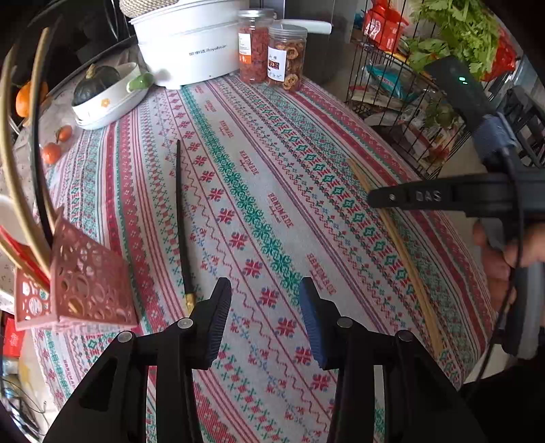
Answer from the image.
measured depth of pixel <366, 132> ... 256 mm
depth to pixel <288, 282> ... 173 mm
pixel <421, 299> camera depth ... 153 mm
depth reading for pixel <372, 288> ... 167 mm
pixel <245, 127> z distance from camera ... 258 mm
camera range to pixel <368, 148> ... 241 mm
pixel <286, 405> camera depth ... 125 mm
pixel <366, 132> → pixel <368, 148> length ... 37 mm
